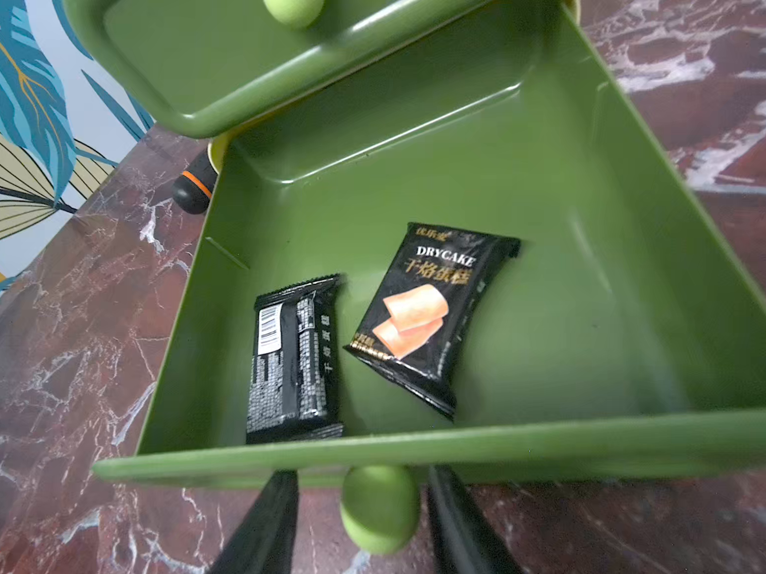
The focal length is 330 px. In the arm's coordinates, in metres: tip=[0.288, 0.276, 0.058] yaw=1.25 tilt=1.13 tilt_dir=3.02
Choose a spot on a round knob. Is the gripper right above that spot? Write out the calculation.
Round knob: at (377, 509)
Where the gripper would land: (363, 482)
Gap right in the picture ≈ 0.003 m
Gap up in the picture ≈ -0.005 m
Picture right, in the arm's axes = (cos(yaw), sin(yaw)) = (cos(1.25), sin(1.25)) = (0.315, 0.949)
Picture up, in the arm's axes = (-sin(yaw), cos(yaw)) = (-0.949, 0.315)
Move = gap right × picture right + gap up × picture up = 0.003 × (0.315, 0.949) + (-0.005) × (-0.949, 0.315) = (0.006, 0.001) m
New position = tip + move = (0.288, 0.276) + (0.006, 0.001) = (0.294, 0.277) m
Length of the move = √(0.006² + 0.001²) = 0.006 m
Lined up (within 0.02 m)? 0.006 < 0.02, so yes
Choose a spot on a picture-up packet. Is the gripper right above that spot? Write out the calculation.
Picture-up packet: at (429, 313)
Where the gripper would land: (363, 482)
Gap right in the picture ≈ 0.020 m
Gap up in the picture ≈ 0.061 m
Picture right, in the arm's axes = (cos(yaw), sin(yaw)) = (cos(1.25), sin(1.25)) = (0.315, 0.949)
Picture up, in the arm's axes = (-sin(yaw), cos(yaw)) = (-0.949, 0.315)
Move = gap right × picture right + gap up × picture up = 0.020 × (0.315, 0.949) + 0.061 × (-0.949, 0.315) = (-0.052, 0.038) m
New position = tip + move = (0.288, 0.276) + (-0.052, 0.038) = (0.236, 0.314) m
Length of the move = √((-0.052)² + 0.038²) = 0.064 m
Lined up (within 0.02 m)? 0.064 ≥ 0.02, so no
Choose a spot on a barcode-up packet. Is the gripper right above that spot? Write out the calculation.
Barcode-up packet: at (293, 360)
Where the gripper would land: (363, 482)
Gap right in the picture ≈ -0.048 m
Gap up in the picture ≈ 0.055 m
Picture right, in the arm's axes = (cos(yaw), sin(yaw)) = (cos(1.25), sin(1.25)) = (0.315, 0.949)
Picture up, in the arm's axes = (-sin(yaw), cos(yaw)) = (-0.949, 0.315)
Move = gap right × picture right + gap up × picture up = -0.048 × (0.315, 0.949) + 0.055 × (-0.949, 0.315) = (-0.067, -0.028) m
New position = tip + move = (0.288, 0.276) + (-0.067, -0.028) = (0.221, 0.248) m
Length of the move = √((-0.067)² + (-0.028)²) = 0.073 m
Lined up (within 0.02 m)? 0.073 ≥ 0.02, so no
